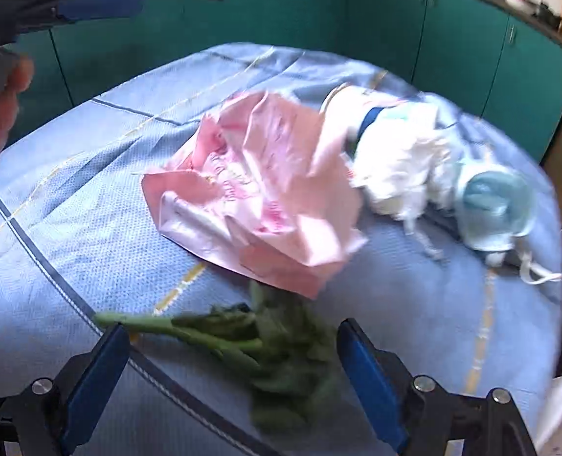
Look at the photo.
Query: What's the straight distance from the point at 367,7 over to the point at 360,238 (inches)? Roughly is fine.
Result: 68
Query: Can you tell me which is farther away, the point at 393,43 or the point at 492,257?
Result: point at 393,43
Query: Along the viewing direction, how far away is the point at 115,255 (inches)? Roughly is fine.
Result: 6
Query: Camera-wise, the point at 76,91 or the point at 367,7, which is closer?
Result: point at 76,91
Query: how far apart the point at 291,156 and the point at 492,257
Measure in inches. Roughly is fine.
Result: 6
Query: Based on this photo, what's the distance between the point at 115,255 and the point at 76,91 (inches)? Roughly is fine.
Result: 25
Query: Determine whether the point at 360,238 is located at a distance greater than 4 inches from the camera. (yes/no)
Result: Yes.
